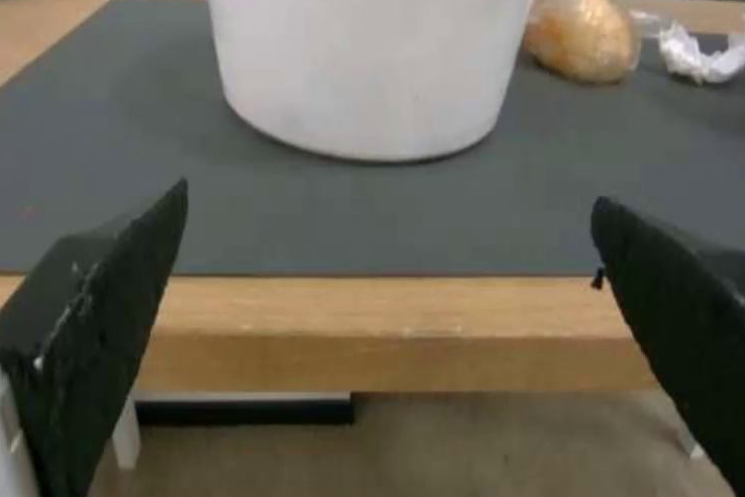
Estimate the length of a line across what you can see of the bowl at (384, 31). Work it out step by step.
Real span ≈ 17.7 cm
Endpoints: (209, 11), (519, 47)
Span in the image = √((519 − 209)² + (47 − 11)²) = 312 px
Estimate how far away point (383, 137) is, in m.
0.26
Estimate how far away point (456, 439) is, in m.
1.14
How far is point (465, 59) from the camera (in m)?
0.26
